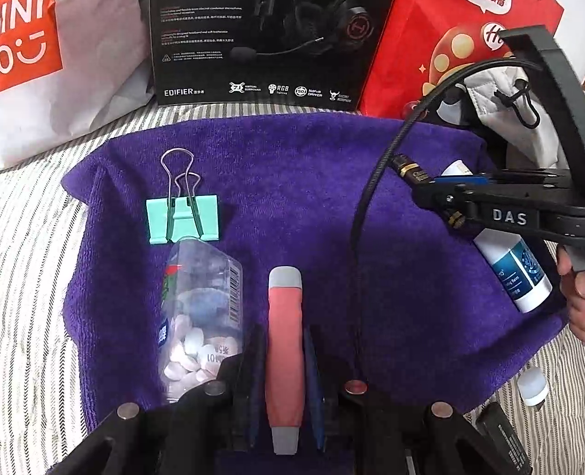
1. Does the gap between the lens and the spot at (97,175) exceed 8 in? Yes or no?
No
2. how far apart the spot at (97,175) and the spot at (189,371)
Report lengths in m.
Approximately 0.127 m
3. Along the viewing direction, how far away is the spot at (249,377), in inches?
Approximately 3.2 in
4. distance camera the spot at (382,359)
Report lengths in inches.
Approximately 5.4 in
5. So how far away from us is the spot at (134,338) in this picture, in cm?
Approximately 11.5 cm
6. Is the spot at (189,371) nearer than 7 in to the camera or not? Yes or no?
Yes
